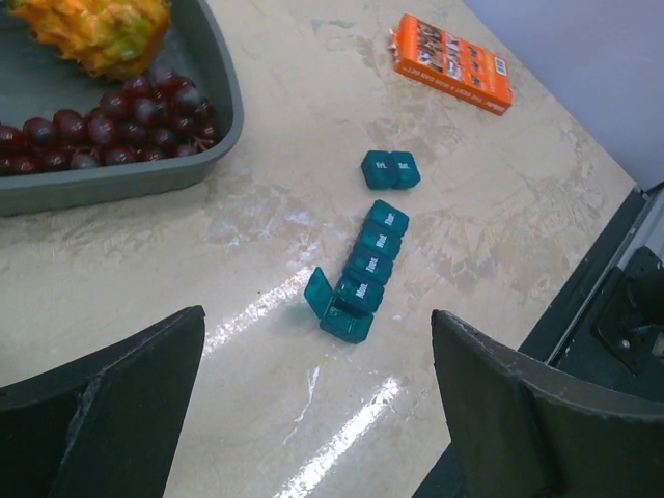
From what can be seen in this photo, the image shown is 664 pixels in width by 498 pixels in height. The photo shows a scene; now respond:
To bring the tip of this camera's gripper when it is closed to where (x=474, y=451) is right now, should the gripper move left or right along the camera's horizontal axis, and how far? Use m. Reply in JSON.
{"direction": "right", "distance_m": 0.043}

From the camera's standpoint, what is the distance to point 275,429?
301 millimetres

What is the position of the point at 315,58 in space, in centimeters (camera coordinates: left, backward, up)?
(2.8, -49.5, 23.8)

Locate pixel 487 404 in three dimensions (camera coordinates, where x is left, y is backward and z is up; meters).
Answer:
(-0.034, -0.093, -0.035)

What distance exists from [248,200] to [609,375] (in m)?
0.426

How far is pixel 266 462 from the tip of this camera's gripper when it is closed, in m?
0.195

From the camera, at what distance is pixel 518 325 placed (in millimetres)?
430

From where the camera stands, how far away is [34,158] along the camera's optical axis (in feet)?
0.942

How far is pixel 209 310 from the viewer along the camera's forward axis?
1.052ft

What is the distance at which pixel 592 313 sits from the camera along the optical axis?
18.57 inches

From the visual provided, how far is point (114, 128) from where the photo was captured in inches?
11.55

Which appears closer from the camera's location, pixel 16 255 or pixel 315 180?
pixel 16 255

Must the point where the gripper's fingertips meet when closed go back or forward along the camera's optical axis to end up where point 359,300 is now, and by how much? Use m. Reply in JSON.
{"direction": "forward", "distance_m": 0.197}

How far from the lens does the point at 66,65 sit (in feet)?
1.186

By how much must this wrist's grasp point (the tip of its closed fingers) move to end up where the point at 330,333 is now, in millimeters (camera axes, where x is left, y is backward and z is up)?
(-1, -200, -45)

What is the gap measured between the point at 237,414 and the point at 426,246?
0.249 m

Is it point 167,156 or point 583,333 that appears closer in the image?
point 167,156

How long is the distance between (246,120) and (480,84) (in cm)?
34.1

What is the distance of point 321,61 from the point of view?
0.495 meters

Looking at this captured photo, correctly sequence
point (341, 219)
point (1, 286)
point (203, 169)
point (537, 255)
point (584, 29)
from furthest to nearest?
1. point (584, 29)
2. point (537, 255)
3. point (341, 219)
4. point (203, 169)
5. point (1, 286)

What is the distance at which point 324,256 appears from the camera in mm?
379

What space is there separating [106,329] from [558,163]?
60.5 centimetres

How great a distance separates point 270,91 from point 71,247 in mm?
256

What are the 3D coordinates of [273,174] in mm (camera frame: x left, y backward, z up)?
(64, -398, 76)

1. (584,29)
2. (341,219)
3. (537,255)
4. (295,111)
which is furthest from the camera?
(584,29)

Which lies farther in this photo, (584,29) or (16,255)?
(584,29)

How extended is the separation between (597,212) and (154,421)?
636 mm
